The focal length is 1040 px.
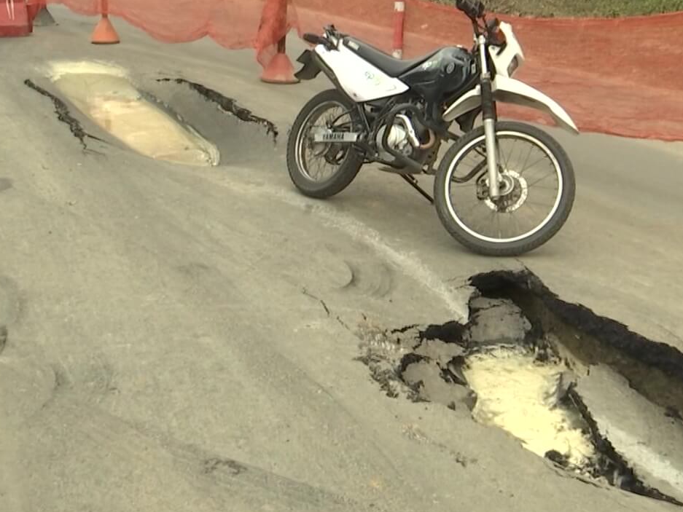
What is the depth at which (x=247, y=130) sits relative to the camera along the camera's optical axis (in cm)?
853

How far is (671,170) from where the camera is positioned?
7656 mm

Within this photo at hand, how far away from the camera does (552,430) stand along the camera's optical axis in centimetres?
394

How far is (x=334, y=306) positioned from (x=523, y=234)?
147 cm

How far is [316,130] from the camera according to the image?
22.2 ft

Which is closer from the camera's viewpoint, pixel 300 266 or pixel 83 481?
pixel 83 481

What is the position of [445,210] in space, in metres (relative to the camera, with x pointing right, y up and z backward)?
(0.57, 0.25, -5.69)

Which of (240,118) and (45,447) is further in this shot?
(240,118)

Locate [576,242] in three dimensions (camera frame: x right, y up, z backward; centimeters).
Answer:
(133, 8, -589)

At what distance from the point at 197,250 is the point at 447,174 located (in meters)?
1.43

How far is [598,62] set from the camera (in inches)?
290

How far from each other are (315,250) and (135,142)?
9.84 feet

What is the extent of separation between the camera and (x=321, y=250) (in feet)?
18.6

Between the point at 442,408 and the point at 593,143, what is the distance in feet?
16.4

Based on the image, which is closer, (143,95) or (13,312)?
(13,312)

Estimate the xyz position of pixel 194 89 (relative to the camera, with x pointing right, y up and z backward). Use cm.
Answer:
(-139, 159, -987)

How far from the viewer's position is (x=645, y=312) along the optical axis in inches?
191

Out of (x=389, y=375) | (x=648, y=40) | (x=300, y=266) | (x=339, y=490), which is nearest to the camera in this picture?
(x=339, y=490)

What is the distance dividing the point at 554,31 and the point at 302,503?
5.26m

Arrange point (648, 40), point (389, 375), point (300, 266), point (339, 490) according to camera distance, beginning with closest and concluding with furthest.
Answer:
point (339, 490) < point (389, 375) < point (300, 266) < point (648, 40)

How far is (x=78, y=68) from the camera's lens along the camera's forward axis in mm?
10946

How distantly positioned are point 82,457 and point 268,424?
65 cm

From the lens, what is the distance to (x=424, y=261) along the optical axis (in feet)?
18.2
